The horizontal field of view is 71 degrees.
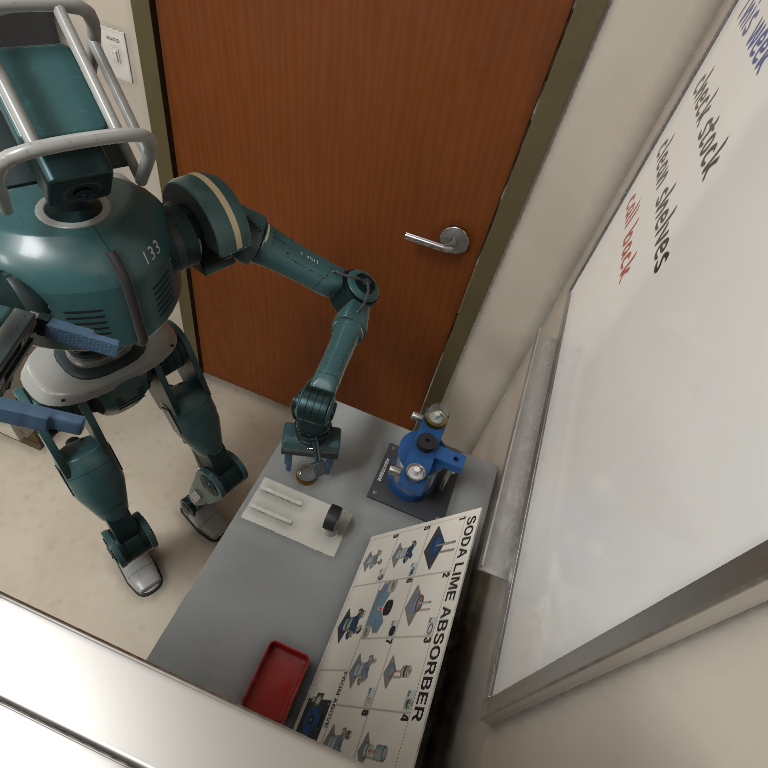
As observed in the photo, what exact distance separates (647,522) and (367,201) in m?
1.179

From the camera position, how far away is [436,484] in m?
1.176

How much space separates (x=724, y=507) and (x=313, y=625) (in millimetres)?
791

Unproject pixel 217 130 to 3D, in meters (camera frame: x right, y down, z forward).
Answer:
(-0.444, -0.676, 1.421)

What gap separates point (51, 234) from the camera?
0.760m

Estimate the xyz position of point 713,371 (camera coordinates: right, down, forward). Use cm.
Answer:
(26.0, -1.0, 42.0)

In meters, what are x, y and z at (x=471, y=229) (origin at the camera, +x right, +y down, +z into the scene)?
(0.224, -0.396, 1.366)

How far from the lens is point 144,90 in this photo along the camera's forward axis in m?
1.409

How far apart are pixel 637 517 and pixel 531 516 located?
0.341 m

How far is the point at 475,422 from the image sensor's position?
73.69 inches

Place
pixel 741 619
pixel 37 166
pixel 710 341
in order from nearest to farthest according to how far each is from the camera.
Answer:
1. pixel 741 619
2. pixel 710 341
3. pixel 37 166

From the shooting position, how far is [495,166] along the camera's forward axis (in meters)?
1.234

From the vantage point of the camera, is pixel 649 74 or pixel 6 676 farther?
pixel 649 74

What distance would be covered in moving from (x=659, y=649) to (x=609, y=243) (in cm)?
80.1

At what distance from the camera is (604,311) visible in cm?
83.1

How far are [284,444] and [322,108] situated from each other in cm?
82.3

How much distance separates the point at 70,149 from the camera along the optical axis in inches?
23.99

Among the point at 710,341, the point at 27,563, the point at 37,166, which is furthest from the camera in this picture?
the point at 27,563

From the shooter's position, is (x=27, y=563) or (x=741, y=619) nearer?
(x=741, y=619)

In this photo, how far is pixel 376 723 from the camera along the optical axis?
28.28 inches

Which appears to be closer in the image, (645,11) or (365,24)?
(645,11)

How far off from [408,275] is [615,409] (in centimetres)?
100.8

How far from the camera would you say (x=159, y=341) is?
45.79 inches
